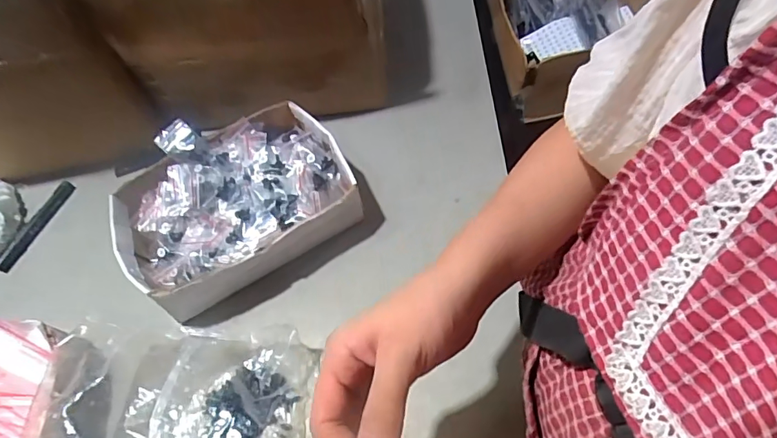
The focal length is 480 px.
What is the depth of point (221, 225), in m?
0.523
